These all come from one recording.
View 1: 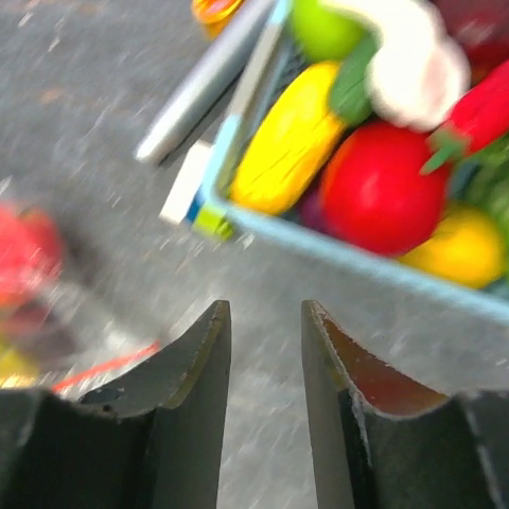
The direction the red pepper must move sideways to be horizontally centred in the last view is left.
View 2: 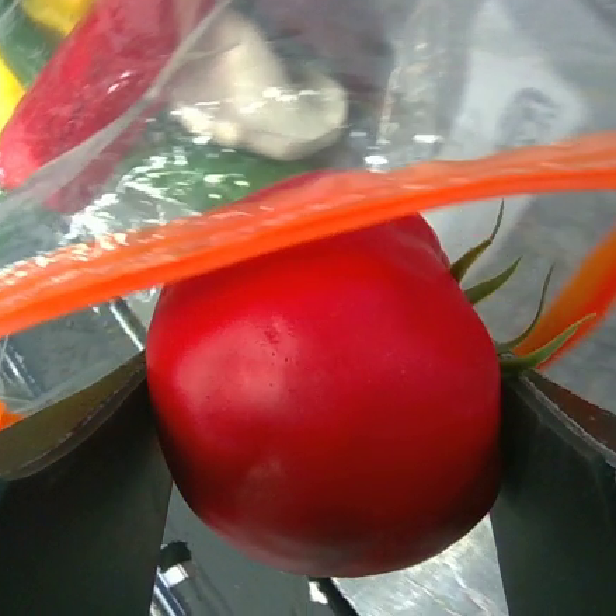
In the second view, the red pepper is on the left.
